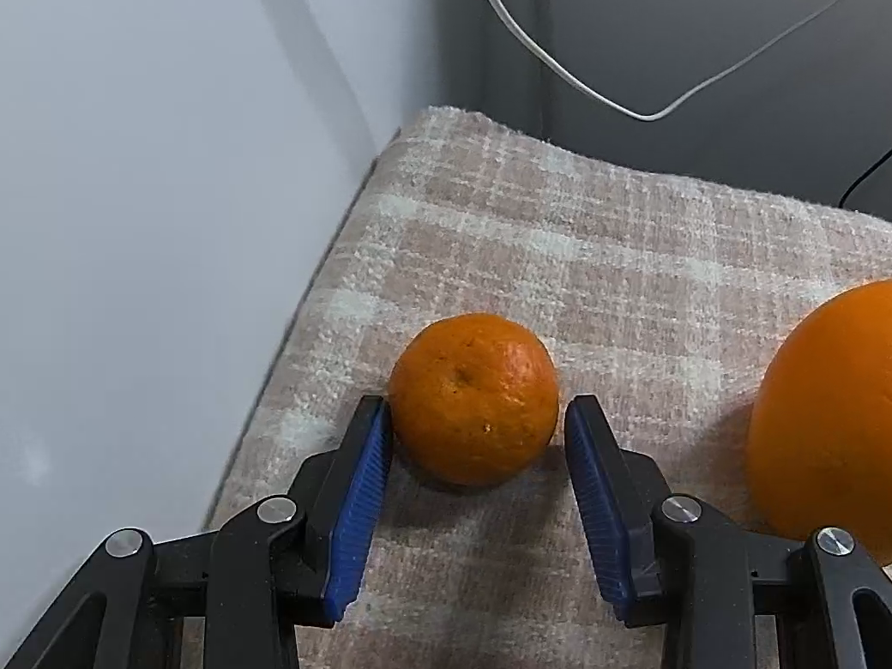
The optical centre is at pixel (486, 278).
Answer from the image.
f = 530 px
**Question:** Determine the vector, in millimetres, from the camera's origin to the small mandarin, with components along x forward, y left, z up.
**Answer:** (105, 1, -26)

